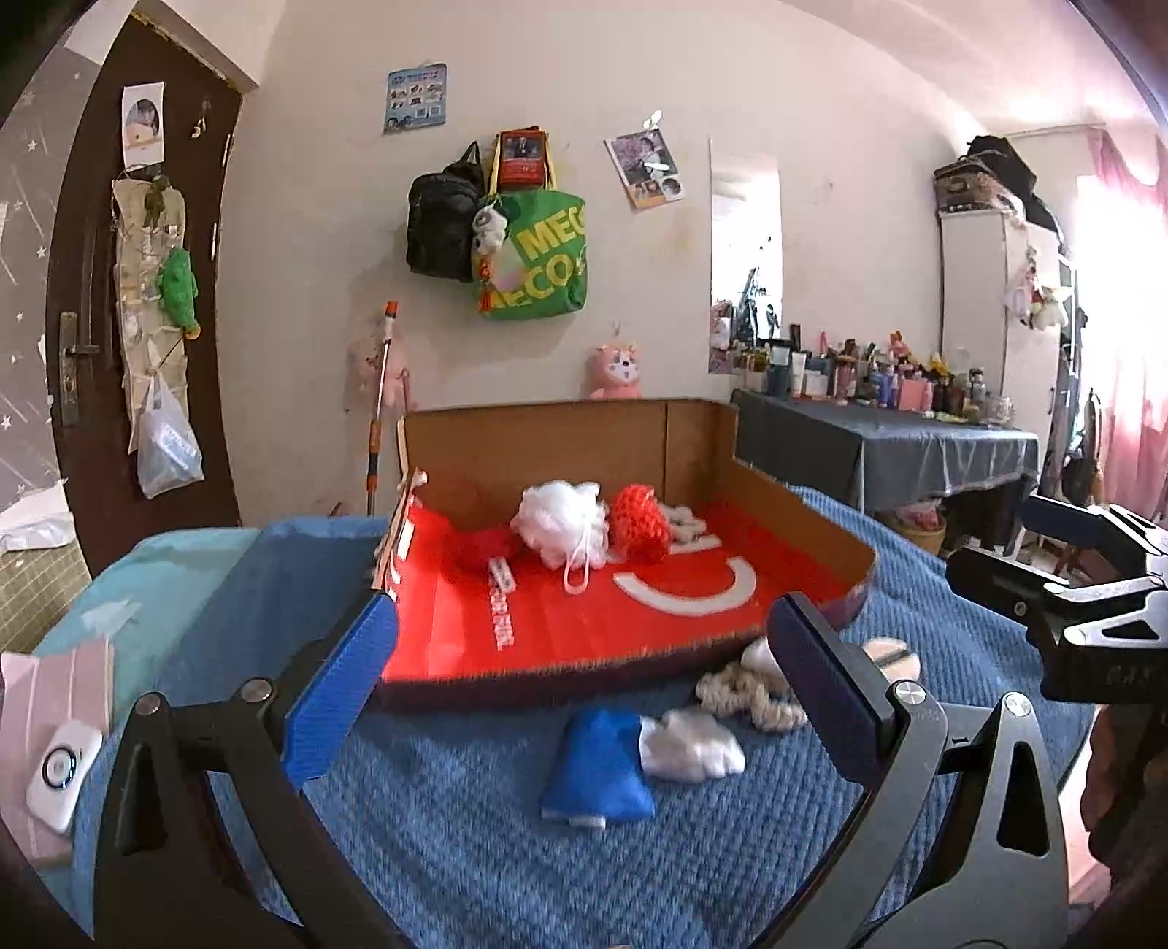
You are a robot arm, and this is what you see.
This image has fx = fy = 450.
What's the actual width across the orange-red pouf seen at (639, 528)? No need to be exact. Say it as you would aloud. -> Six centimetres.
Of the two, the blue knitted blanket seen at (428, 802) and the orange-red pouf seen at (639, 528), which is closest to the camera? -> The blue knitted blanket.
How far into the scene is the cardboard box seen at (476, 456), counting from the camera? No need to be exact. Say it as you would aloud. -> Forty-five centimetres.
